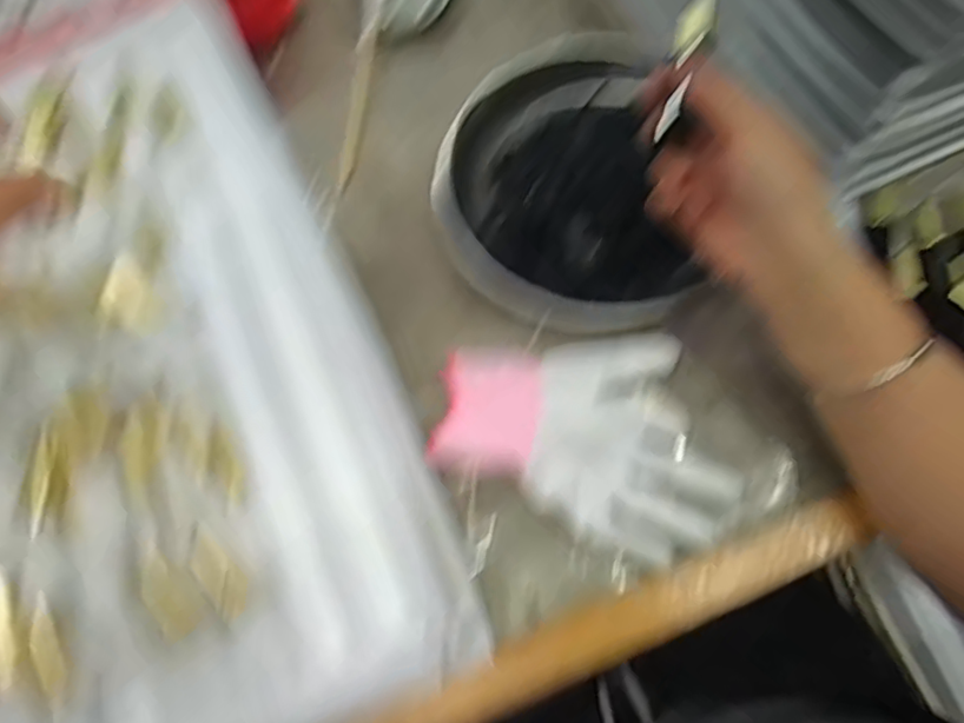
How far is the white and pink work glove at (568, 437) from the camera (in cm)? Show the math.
Endpoints: (436, 466), (730, 468)
True size ≈ 17.4 cm
Size in the image = √((730 - 436)² + (468 - 466)²) = 294 px
Focal length ≈ 720 px
Depth = focal length × true size / size in the image = 720 × 17.4 / 294 = 42.6 cm
